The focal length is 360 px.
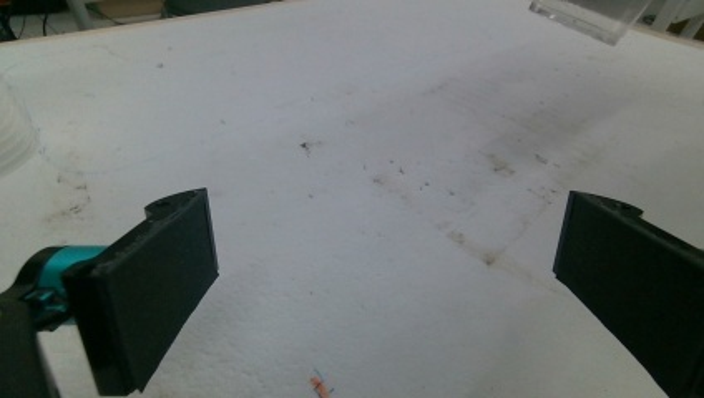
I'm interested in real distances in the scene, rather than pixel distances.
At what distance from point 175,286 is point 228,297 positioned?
0.223 feet

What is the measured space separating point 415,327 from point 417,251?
3.7 cm

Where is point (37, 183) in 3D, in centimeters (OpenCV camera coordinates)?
(-15.4, -0.8, 17.5)

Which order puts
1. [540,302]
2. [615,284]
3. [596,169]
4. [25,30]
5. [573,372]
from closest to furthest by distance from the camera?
[615,284] → [573,372] → [540,302] → [596,169] → [25,30]

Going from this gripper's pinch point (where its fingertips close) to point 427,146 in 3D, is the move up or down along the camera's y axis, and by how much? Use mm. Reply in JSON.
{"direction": "up", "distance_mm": 40}

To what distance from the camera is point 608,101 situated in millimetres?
294

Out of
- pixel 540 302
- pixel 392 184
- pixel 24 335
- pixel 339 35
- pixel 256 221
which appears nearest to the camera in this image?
pixel 24 335

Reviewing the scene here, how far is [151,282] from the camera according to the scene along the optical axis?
67 millimetres

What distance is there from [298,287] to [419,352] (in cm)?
5.2

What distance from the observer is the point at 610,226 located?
0.080 metres

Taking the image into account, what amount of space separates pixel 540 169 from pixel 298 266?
0.518ft

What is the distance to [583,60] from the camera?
1.183ft

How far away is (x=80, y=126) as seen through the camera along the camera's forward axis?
211mm

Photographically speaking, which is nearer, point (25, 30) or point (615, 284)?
point (615, 284)

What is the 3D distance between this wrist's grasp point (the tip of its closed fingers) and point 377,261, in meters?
0.048

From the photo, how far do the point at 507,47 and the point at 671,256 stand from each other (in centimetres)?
36.4

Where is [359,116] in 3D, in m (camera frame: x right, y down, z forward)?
(0.005, -0.056, 0.245)

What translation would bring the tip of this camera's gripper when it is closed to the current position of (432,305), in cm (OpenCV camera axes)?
(2.2, 3.5, 3.0)

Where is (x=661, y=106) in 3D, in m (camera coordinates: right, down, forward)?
(0.257, -0.077, 0.297)

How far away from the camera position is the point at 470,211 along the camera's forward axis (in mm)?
185

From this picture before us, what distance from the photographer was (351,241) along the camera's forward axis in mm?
164

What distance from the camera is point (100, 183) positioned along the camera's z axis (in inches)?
7.03

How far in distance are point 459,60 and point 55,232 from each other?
1.060 ft

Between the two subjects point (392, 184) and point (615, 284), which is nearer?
point (615, 284)

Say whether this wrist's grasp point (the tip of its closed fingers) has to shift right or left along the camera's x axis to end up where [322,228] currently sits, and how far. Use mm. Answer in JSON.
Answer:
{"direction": "left", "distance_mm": 23}

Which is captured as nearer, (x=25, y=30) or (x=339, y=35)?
(x=339, y=35)

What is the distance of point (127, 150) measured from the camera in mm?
200
